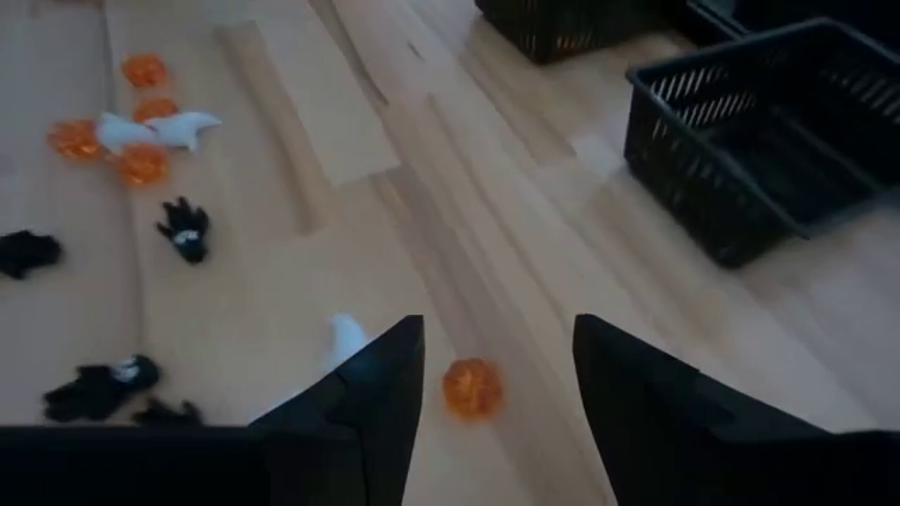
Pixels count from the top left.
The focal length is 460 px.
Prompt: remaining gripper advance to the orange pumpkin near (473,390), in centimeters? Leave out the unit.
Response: 5.4

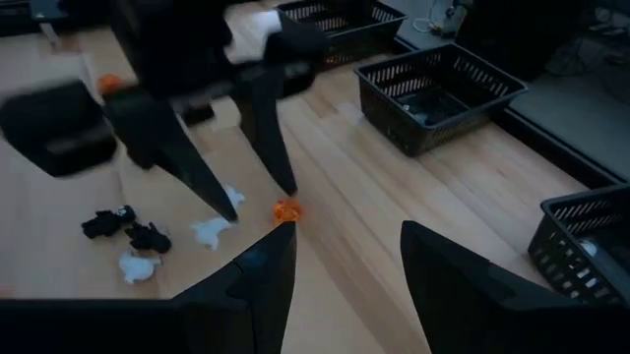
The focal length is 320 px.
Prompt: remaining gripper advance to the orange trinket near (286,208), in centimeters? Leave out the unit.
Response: 14.7

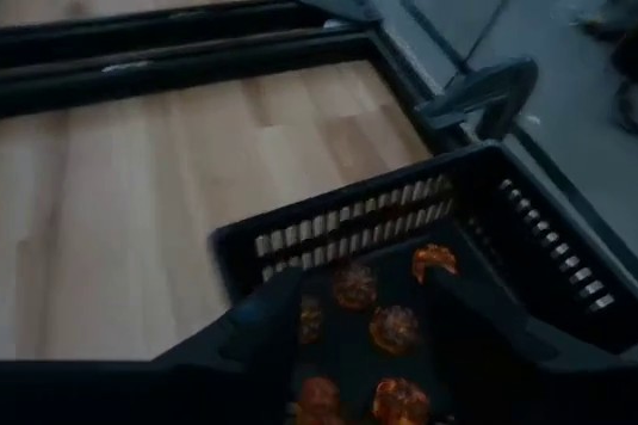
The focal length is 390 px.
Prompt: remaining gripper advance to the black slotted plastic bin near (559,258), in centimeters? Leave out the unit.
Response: 7.0

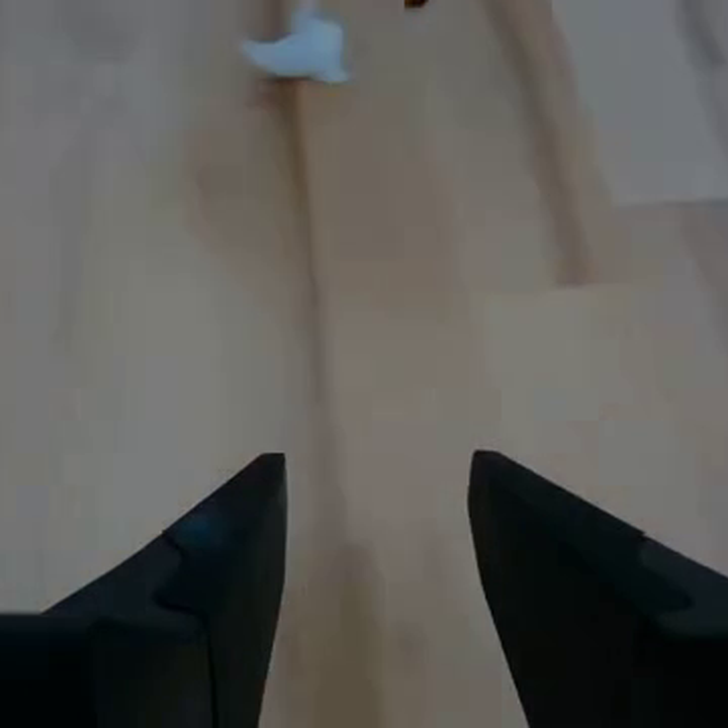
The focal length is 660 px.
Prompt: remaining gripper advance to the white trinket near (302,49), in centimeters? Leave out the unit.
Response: 13.3

